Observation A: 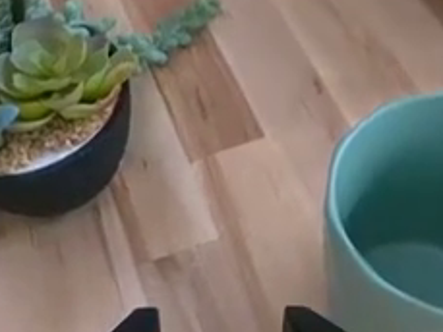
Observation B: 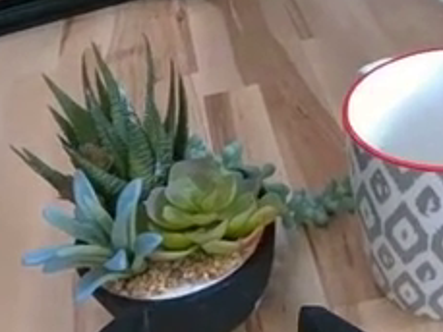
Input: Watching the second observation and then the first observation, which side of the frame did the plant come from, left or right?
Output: right
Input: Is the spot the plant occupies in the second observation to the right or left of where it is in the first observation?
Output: right
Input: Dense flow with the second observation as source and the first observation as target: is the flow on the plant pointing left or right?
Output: left
